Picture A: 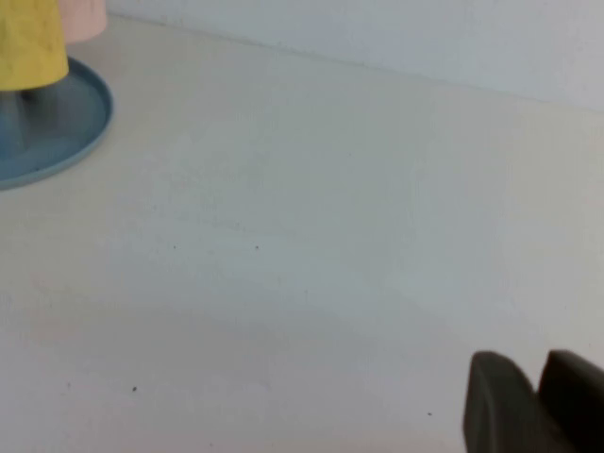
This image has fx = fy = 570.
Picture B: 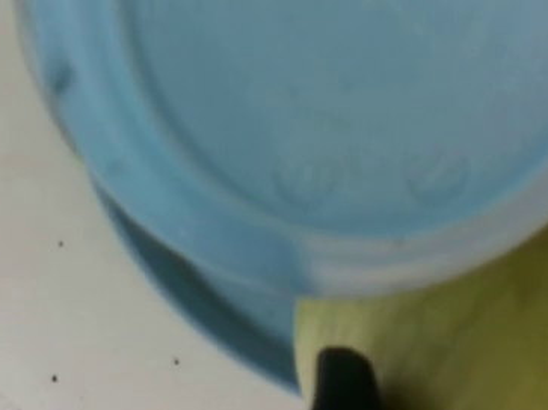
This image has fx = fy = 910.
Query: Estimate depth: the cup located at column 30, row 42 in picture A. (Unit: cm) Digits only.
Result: 29.9
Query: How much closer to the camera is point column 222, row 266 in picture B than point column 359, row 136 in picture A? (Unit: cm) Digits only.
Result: 36.6
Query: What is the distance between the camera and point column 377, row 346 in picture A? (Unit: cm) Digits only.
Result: 30.7
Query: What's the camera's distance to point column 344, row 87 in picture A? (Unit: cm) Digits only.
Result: 50.6
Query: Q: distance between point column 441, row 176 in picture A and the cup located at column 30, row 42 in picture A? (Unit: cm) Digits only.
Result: 28.6
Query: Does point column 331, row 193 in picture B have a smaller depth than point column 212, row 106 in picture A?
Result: yes
